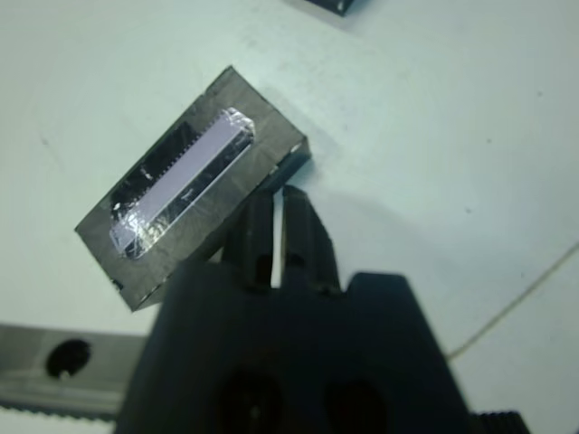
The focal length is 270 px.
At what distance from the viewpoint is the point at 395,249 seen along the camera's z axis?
0.127 meters

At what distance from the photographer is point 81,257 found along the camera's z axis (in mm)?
166

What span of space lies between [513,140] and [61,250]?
0.257 m

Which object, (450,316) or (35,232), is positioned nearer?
(450,316)

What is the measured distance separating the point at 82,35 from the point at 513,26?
25.7 cm

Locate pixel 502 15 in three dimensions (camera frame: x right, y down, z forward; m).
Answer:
(0.112, -0.100, 0.125)

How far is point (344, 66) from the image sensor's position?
0.140 meters

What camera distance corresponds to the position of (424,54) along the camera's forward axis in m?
0.132

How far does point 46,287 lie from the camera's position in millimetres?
170

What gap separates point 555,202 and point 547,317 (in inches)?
1.99

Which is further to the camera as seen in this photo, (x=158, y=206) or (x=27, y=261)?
(x=27, y=261)

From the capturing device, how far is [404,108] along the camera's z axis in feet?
0.432

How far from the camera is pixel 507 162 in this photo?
0.394 feet

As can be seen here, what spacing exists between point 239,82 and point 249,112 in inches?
0.61

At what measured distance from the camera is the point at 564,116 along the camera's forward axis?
116 mm

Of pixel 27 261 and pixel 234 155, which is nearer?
pixel 234 155

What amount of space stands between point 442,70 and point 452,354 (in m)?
0.134

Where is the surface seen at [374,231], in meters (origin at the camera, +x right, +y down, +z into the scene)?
(0.049, 0.007, 0.130)

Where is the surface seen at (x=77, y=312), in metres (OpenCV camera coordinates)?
(-0.121, 0.058, 0.163)

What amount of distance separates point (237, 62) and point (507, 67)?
136mm

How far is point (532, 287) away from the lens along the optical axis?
114 millimetres
